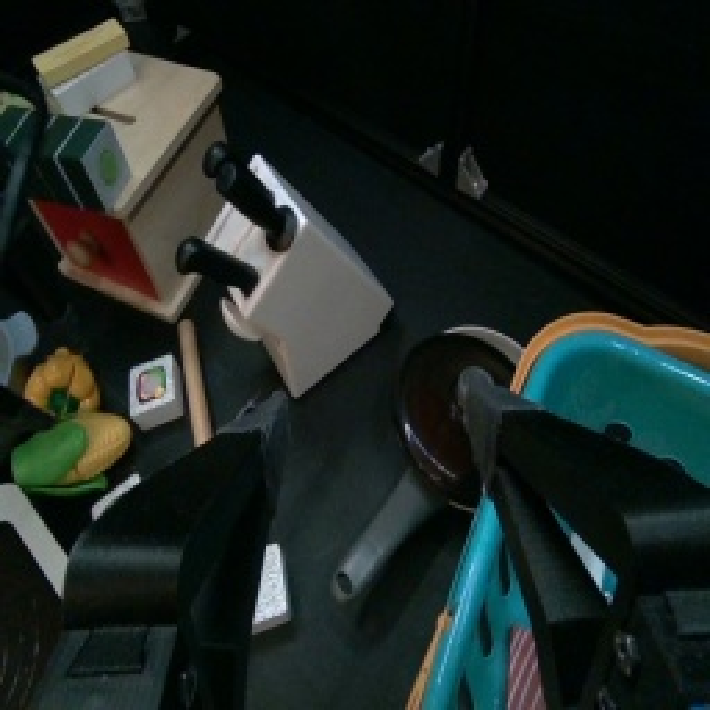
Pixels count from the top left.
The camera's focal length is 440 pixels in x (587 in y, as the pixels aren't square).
- Compute the depth of the surface at <544, 350> in camera coordinates. Answer in a sentence.
- In camera coordinates, the surface at <544, 350> has a depth of 10.3 inches.
- Could you estimate how far the surface at <312, 48> is from the camera? Answer in a sentence.
- The distance between the lens and the surface at <312, 48> is 23.0 inches.
- Range to the surface at <370, 101>? Answer in a sentence.
- The distance from the camera to the surface at <370, 101> is 21.7 inches.
- Camera distance of the surface at <76, 592>? Answer in a sentence.
- From where the picture was taken, the surface at <76, 592> is about 2.7 inches away.
- Farther one, the surface at <575, 583> or the surface at <603, 381>? Answer in a sentence.
- Between the surface at <575, 583> and the surface at <603, 381>, the greater distance from the camera belongs to the surface at <603, 381>.
- What's the camera's distance to the surface at <342, 165>? Answer in a sentence.
- The surface at <342, 165> appears at a camera distance of 22.6 inches.
